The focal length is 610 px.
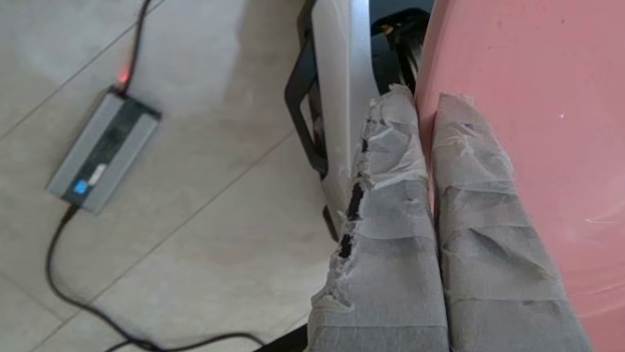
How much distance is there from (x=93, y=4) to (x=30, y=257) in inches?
19.17

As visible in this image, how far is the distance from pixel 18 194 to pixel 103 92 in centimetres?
24.4

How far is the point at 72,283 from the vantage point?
121.7cm

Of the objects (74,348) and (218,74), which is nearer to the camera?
(218,74)

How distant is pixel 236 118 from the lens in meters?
1.15

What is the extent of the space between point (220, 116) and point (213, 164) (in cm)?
9.7

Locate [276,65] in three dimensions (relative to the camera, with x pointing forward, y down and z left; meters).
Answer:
(1.120, -0.204, 0.064)

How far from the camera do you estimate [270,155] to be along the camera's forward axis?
1.18 m

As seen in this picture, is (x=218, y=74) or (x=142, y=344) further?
(x=142, y=344)

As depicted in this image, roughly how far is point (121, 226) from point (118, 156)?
166 millimetres

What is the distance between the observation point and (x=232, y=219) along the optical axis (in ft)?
4.00

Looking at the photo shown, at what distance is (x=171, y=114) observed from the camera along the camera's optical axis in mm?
1124

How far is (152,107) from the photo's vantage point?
111.6 cm

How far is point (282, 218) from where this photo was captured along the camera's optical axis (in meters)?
1.24

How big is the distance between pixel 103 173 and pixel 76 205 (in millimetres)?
103

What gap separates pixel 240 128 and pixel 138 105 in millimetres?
185

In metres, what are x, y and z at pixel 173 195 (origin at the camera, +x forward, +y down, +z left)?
(1.183, 0.036, 0.261)

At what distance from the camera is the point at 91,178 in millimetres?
1096

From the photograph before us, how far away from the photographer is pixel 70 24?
3.429 feet

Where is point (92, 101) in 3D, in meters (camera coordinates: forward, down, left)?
(1.097, -0.132, 0.381)
